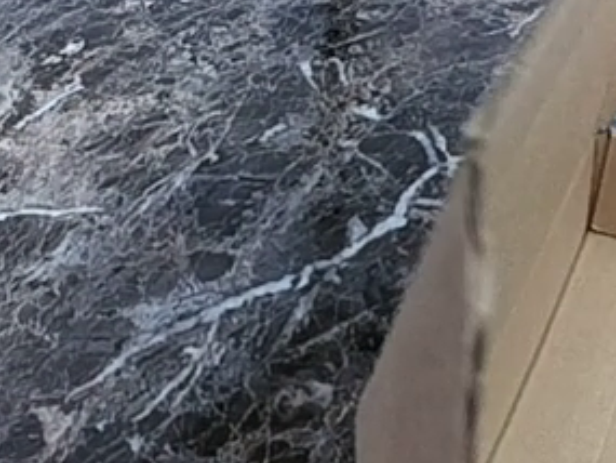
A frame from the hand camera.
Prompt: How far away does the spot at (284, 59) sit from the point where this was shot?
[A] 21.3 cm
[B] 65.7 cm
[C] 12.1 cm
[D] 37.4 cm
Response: D

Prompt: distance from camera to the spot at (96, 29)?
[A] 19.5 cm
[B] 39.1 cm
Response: B

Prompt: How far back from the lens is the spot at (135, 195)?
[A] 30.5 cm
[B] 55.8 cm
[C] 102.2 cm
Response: A

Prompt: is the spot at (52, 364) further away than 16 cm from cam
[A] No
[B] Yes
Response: B

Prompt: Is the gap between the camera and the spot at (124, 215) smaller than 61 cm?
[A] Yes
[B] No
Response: A

